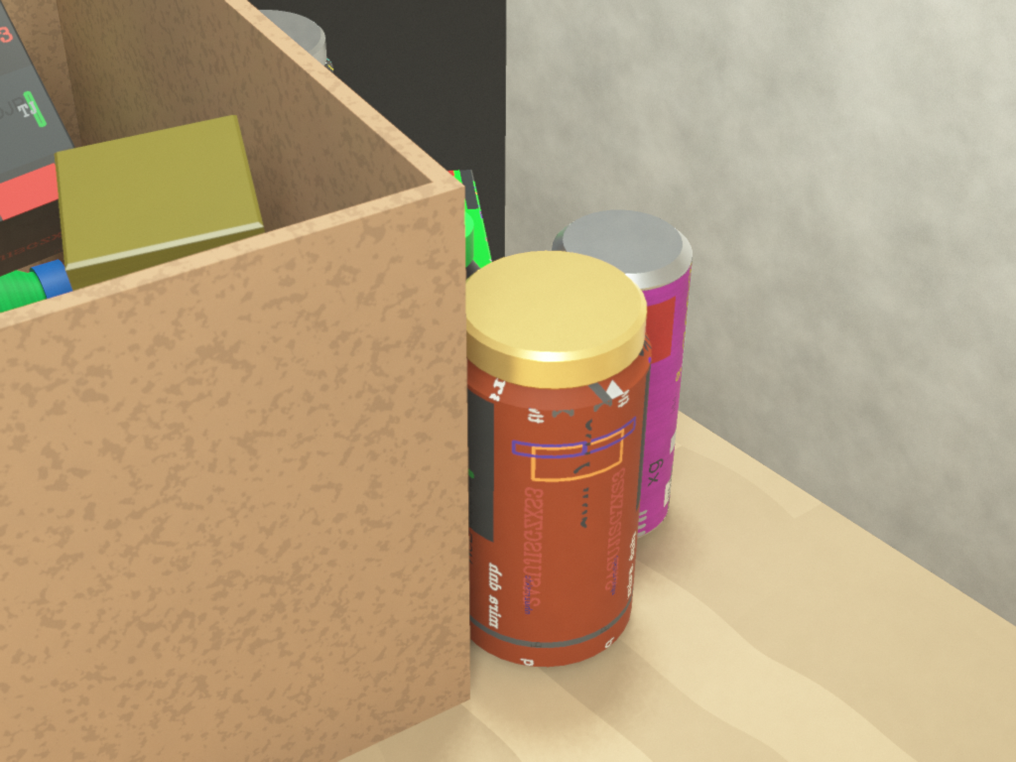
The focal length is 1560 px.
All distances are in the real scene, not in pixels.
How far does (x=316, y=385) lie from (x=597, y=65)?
74.7cm

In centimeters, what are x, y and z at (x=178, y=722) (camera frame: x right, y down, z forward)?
(-10.6, 11.0, 50.3)

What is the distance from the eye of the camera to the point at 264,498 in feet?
1.545

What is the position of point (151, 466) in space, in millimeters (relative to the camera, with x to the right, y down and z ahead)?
(-101, 24, 441)

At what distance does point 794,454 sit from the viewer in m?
1.168

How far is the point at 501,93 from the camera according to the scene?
2.492 metres

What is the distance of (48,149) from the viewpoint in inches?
21.39

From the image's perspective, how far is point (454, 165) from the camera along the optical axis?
2309 millimetres

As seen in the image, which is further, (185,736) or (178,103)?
(178,103)

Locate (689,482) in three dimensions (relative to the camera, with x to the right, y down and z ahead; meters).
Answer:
(0.079, 0.044, 0.680)

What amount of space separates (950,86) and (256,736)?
606 millimetres

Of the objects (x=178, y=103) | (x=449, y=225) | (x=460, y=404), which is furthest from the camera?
(x=178, y=103)

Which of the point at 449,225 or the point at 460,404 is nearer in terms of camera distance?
the point at 449,225

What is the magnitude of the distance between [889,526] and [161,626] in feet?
2.456

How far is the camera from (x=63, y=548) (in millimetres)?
439

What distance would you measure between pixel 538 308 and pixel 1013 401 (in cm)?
55.9

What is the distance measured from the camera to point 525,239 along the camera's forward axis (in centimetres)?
131.6

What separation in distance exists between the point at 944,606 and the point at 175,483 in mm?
326

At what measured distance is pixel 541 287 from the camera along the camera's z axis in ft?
1.751

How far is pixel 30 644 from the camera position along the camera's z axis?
1.481 feet

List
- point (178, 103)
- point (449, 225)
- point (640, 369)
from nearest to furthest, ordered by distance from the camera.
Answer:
point (449, 225), point (640, 369), point (178, 103)

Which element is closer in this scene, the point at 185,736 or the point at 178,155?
the point at 178,155

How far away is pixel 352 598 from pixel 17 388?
6.03 inches
